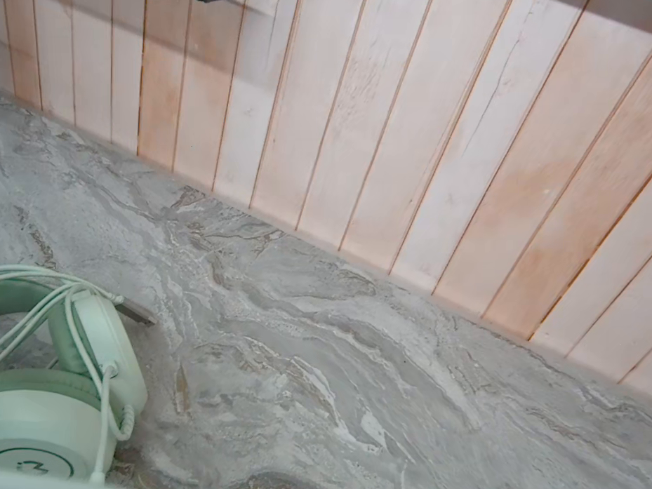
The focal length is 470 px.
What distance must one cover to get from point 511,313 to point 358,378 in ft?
0.877

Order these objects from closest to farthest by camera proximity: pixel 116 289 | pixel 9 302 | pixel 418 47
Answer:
pixel 9 302 → pixel 116 289 → pixel 418 47

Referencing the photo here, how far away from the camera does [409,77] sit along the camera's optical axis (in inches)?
22.27

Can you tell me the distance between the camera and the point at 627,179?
0.544 meters

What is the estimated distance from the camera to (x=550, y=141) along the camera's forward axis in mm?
550

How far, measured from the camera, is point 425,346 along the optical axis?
559mm

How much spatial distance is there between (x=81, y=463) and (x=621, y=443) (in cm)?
54.4

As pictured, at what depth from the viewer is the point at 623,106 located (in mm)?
517

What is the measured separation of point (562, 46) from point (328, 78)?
250 mm

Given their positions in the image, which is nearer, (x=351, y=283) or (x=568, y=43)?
(x=568, y=43)

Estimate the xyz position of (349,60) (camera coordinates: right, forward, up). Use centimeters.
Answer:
(2.4, 57.7, 20.3)

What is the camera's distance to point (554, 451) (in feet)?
1.636

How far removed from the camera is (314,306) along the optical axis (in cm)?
55.4

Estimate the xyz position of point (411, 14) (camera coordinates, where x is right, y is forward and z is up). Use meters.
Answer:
(0.090, 0.538, 0.234)

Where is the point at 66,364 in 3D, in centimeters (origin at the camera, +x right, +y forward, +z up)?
(-18.2, 31.1, -7.9)

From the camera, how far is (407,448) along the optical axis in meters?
0.446

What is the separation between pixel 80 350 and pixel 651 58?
0.565 m

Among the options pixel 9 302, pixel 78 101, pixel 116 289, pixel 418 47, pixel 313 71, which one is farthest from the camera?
pixel 78 101

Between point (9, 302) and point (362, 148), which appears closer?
point (9, 302)

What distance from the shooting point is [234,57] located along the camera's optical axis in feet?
2.026

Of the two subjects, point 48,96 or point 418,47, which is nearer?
point 418,47

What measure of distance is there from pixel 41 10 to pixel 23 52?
0.081m

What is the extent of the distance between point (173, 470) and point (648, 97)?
0.556 meters
